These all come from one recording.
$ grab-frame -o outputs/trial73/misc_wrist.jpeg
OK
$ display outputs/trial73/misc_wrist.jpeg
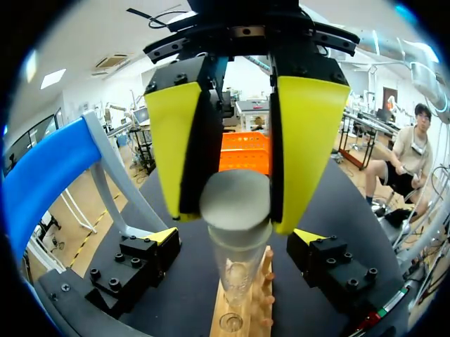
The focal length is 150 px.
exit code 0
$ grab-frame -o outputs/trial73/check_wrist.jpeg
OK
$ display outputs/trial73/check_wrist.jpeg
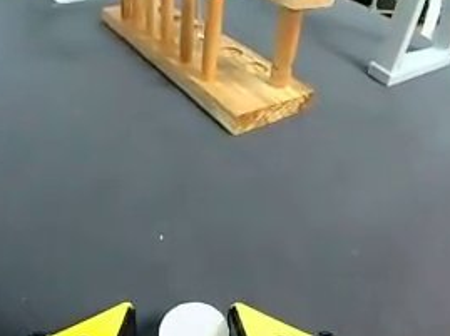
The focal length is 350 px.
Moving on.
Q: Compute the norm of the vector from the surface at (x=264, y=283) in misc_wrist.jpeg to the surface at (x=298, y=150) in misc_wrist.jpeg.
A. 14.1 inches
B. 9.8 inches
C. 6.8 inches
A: C.
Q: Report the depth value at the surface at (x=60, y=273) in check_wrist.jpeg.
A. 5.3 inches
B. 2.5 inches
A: A.
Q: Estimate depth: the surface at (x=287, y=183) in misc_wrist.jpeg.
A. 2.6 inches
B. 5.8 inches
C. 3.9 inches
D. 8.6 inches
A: A.
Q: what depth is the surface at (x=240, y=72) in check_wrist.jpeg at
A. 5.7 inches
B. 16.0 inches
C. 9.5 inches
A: C.
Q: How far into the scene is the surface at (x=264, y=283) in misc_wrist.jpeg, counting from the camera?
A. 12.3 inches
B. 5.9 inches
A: B.
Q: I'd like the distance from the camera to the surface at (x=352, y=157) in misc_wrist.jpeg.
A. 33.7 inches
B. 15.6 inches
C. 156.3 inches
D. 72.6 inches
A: D.
